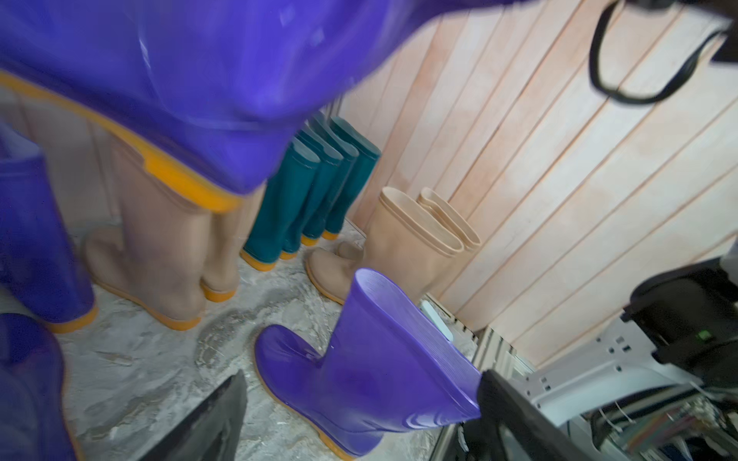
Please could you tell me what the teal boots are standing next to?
The teal boots are standing next to beige boots.
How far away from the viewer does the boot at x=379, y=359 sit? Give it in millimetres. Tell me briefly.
The depth of the boot at x=379, y=359 is 274 mm.
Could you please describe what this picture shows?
Purple, beige and teal rubber boots with yellowish soles are arranged on a marbled surface near a pale wood-panelled wall, with parts of a robot in view.
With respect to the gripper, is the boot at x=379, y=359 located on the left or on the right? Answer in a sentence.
To center on the boot at x=379, y=359, the arm must translate right.
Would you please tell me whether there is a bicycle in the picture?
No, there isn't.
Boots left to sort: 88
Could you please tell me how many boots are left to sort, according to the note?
88 boots
